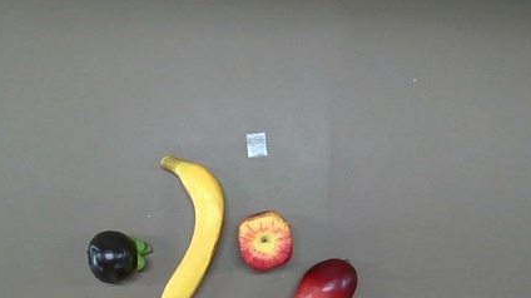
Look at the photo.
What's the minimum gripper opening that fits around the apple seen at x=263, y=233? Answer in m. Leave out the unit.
0.061
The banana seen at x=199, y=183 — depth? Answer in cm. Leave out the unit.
58.3
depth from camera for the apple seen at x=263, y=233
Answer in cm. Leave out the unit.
55.3
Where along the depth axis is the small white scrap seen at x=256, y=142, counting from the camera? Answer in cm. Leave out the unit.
60.9
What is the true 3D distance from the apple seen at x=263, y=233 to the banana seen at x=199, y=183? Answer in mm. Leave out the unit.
101
